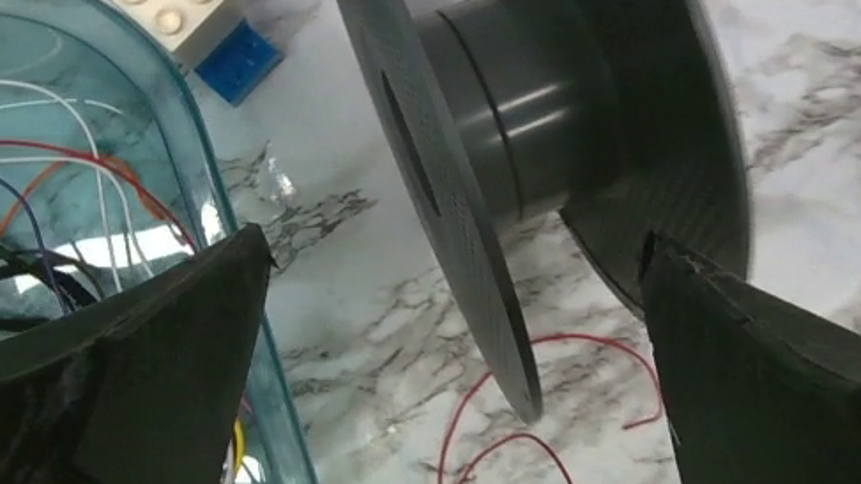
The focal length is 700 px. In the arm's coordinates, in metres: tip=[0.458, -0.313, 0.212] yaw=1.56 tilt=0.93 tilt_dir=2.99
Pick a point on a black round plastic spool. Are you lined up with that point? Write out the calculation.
Black round plastic spool: pixel (566, 90)
Going straight down, the gripper lands at: (397, 215)
Offset right in the image: about 0.041 m
Offset up in the image: about 0.042 m
Image right, in the arm's axes = (cos(yaw), sin(yaw)) = (cos(1.56), sin(1.56)) = (0.011, 1.000)
Image up, in the arm's axes = (-sin(yaw), cos(yaw)) = (-1.000, 0.011)
Move = offset right * image right + offset up * image up = 0.041 * (0.011, 1.000) + 0.042 * (-1.000, 0.011) = (-0.042, 0.041) m
New position = tip + move = (0.458, -0.313) + (-0.042, 0.041) = (0.416, -0.272) m
Length of the move = sqrt((-0.042)^2 + 0.041^2) = 0.059 m
Lined up (within 0.02 m)? 0.059 >= 0.02, so no
